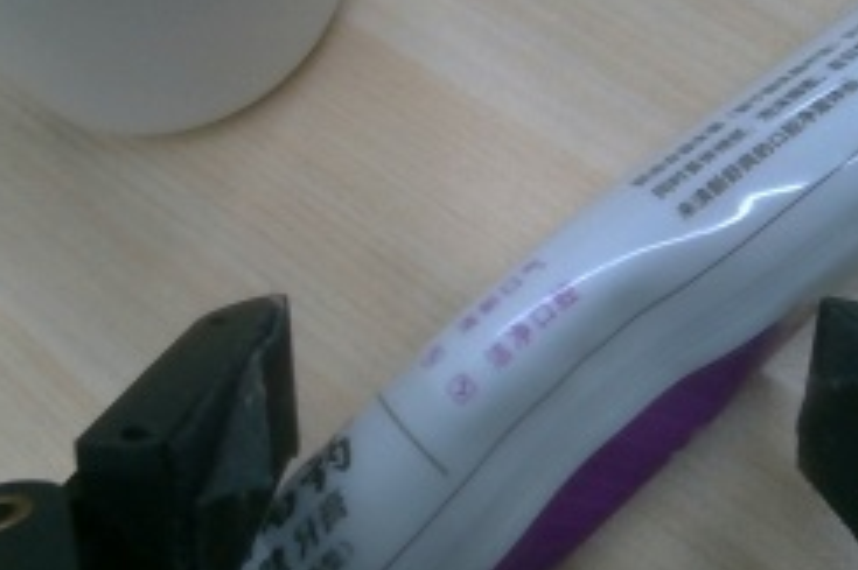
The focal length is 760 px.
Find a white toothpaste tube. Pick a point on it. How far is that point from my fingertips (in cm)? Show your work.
Where the fingertips would meet: pixel (538, 348), depth ≈ 11.2 cm
White toothpaste tube: pixel (548, 400), depth ≈ 9.4 cm
Ahead = object depth − fingertip depth = 9.4 − 11.2 = -1.8 cm
Right of the fingertips ≈ 0.0 cm
Down from the fingertips ≈ 0.5 cm
Straight-line distance = √(ahead² + right² + down²) = √((-1.8)² + 0.0² + 0.5²) = 1.9 cm
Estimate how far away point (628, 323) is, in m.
0.09
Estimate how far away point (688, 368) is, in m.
0.10
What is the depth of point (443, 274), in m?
0.13
